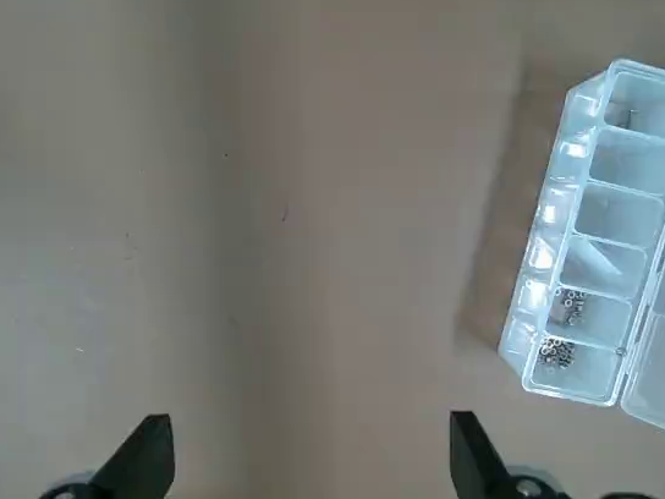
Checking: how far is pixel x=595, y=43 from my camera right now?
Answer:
Close to 0.558 m.
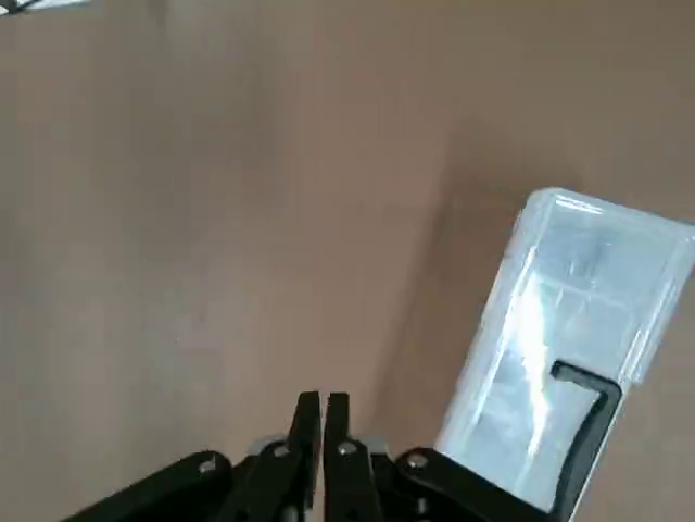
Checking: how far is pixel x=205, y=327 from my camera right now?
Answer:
Close to 0.505 m.
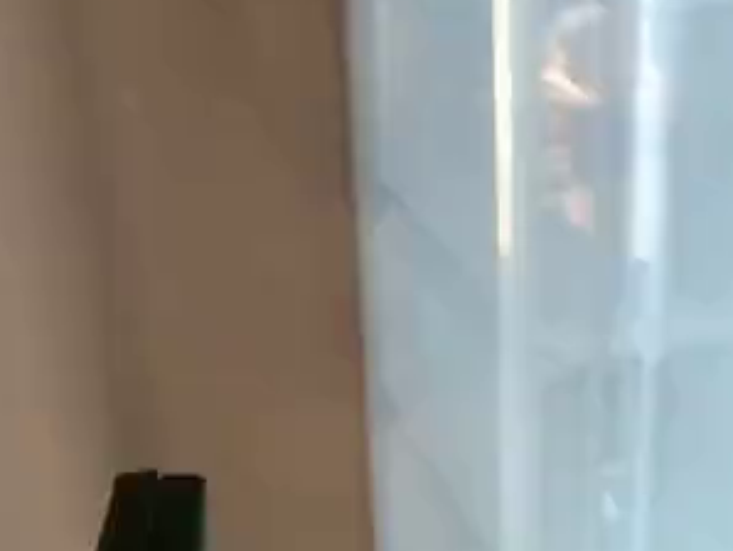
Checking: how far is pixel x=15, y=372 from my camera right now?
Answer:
Close to 0.232 m.
